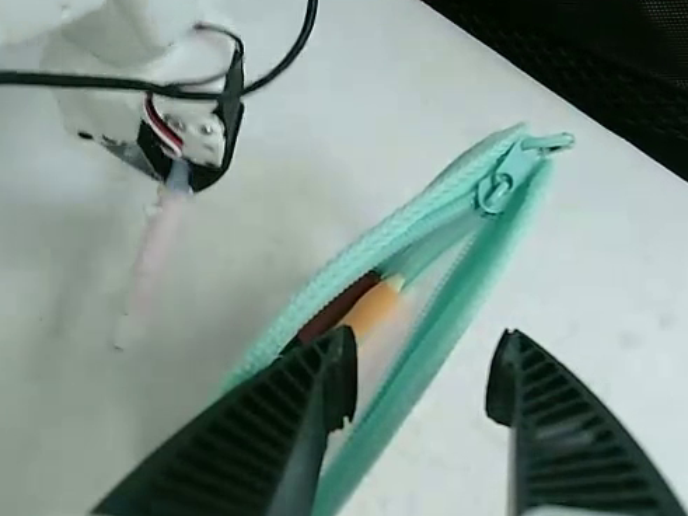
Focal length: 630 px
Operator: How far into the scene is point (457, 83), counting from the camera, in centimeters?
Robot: 43.4 cm.
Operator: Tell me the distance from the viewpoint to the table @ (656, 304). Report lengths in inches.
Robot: 15.2 in.
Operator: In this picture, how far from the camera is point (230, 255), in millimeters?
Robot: 345 mm.
